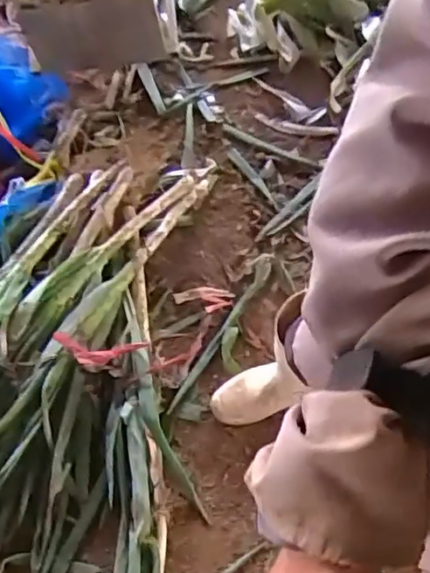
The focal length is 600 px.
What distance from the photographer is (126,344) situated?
1292 millimetres

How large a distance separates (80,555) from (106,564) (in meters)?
0.058

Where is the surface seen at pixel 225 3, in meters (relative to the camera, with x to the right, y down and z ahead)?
(0.033, -0.802, 1.900)

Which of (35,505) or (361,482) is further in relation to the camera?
(35,505)

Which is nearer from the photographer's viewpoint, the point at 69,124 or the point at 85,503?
the point at 85,503

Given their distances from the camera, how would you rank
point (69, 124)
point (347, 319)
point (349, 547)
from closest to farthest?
point (349, 547)
point (347, 319)
point (69, 124)

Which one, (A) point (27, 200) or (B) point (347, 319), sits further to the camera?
(A) point (27, 200)

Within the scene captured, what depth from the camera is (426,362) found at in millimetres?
268

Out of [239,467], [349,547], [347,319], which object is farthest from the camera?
[239,467]

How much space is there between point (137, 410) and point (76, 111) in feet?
2.762

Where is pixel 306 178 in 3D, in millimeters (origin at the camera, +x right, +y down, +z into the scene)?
(227, -259, 1549)

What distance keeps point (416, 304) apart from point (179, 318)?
113.5cm

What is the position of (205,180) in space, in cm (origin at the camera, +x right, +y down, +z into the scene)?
(-2.2, -25.0, 152.9)

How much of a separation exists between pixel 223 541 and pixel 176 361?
0.399 metres

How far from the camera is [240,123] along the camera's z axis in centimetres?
165.5

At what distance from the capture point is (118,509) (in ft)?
3.995

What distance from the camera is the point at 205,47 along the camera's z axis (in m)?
1.810

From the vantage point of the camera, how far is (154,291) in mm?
1450

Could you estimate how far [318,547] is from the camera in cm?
24.2

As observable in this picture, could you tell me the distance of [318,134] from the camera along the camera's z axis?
5.267ft

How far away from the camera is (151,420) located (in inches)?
49.51

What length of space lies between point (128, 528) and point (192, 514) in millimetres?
140

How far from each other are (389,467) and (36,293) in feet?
3.886
